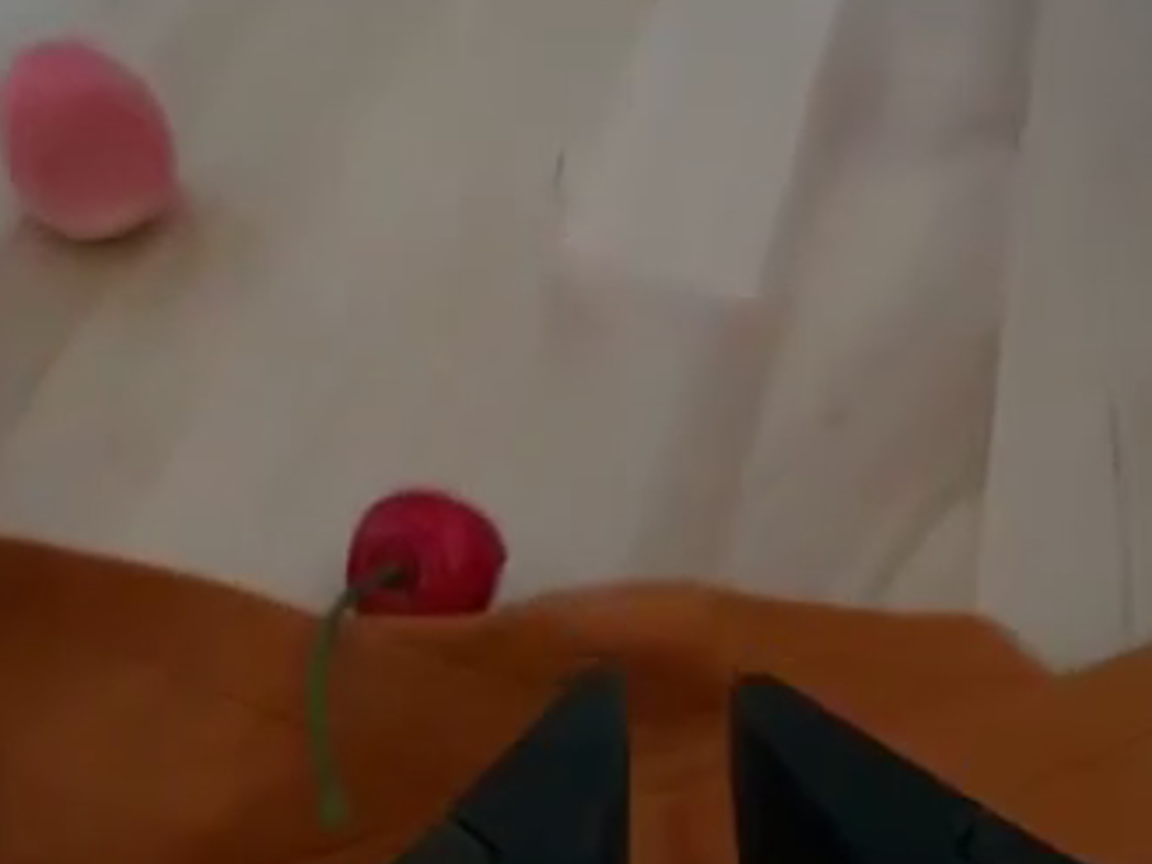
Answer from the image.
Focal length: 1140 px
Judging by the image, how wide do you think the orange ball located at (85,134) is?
2.7 cm.
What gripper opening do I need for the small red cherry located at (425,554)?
2.3 cm.
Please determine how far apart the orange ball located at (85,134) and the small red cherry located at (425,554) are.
9.7 cm.
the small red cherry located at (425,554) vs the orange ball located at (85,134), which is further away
The orange ball.
